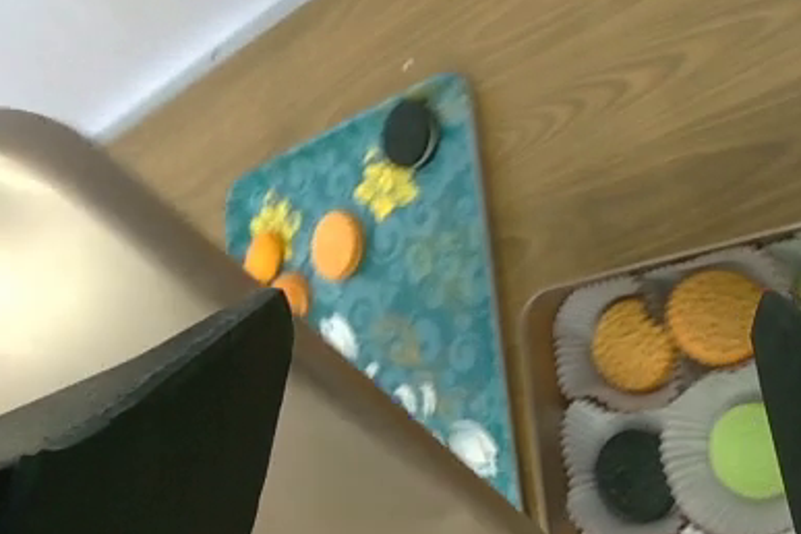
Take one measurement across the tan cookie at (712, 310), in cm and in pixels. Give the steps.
Real span ≈ 4.7 cm
Opposite edges: (704, 362), (719, 270)
Apparent span = √((719 − 704)² + (362 − 270)²) = 93 px
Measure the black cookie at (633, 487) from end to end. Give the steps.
Real span ≈ 4.5 cm
Opposite edges: (619, 433), (642, 521)
Apparent span = √((642 − 619)² + (521 − 433)²) = 91 px
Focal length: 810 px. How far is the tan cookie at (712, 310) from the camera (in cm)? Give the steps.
Depth = focal length × real span / apparent span = 810 × 4.7 / 93 = 40.9 cm
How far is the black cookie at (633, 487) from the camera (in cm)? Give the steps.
Depth = focal length × real span / apparent span = 810 × 4.5 / 91 = 40.1 cm
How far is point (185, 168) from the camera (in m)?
0.739
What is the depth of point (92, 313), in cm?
15.3
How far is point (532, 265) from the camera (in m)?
0.487
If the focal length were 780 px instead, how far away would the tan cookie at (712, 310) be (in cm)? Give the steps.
Depth = focal length × real span / apparent span = 780 × 4.7 / 93 = 39.4 cm
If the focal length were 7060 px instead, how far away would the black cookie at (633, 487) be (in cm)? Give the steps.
Depth = focal length × real span / apparent span = 7060 × 4.5 / 91 = 349.1 cm
